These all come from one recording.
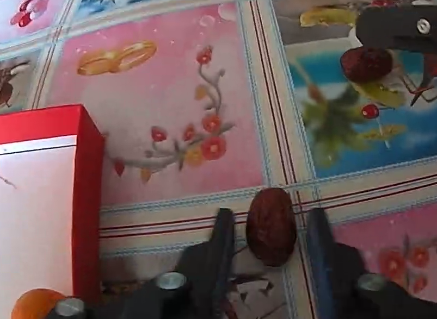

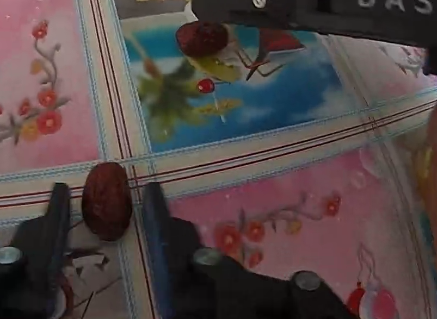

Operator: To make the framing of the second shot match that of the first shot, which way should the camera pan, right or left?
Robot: Left
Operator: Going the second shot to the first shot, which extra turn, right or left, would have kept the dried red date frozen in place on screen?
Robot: Right
